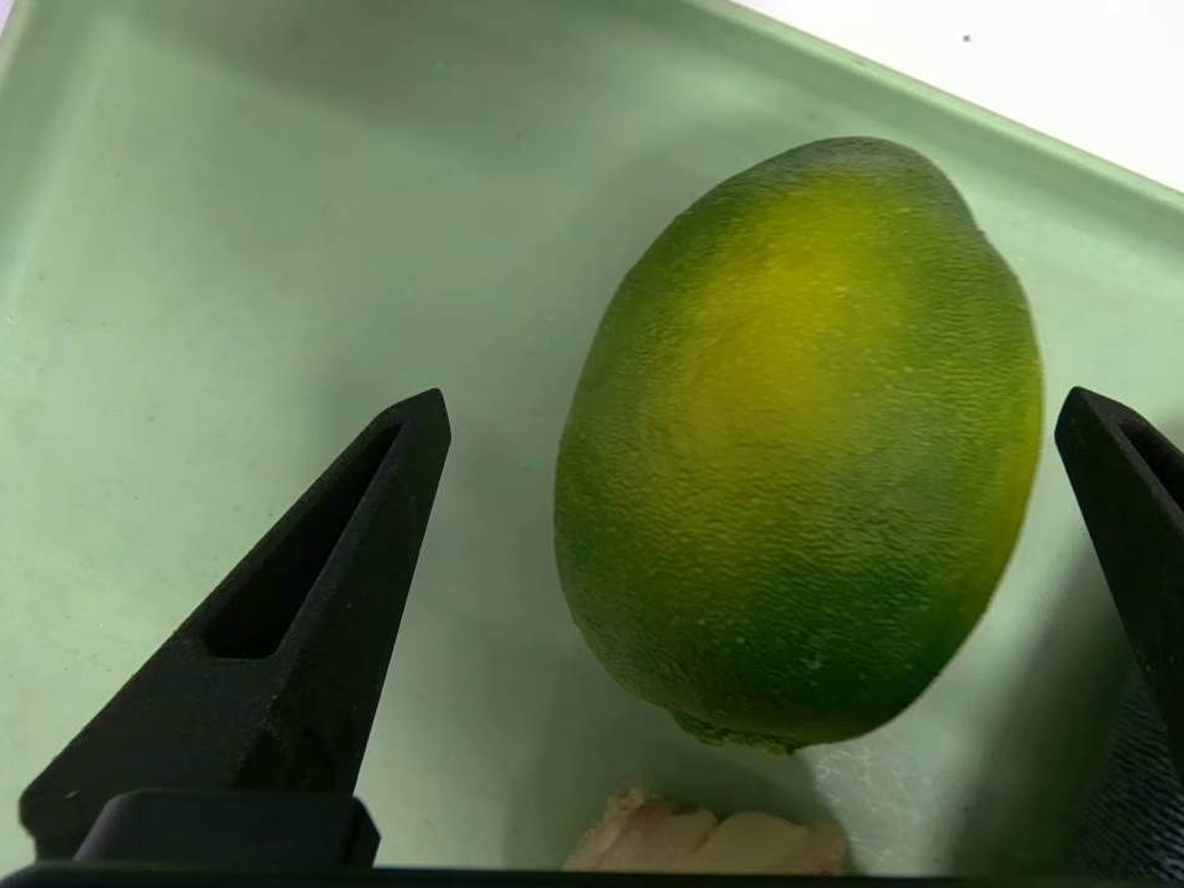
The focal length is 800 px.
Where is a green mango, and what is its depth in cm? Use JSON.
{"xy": [798, 444], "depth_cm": 8.9}
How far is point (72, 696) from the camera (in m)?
0.150
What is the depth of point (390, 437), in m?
0.105
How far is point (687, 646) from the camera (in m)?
0.095
